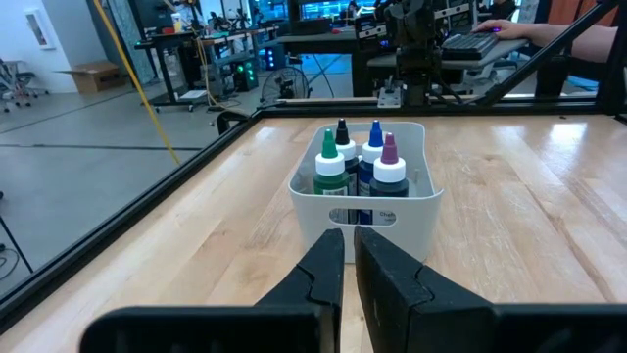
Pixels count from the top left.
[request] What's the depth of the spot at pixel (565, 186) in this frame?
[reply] 41.0 cm
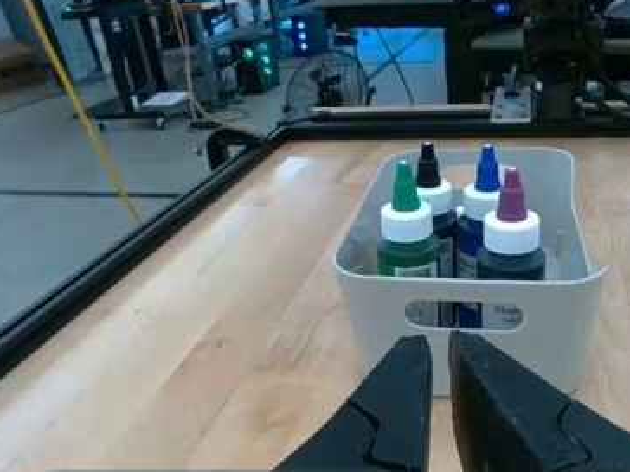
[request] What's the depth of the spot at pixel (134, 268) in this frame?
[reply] 51.5 cm
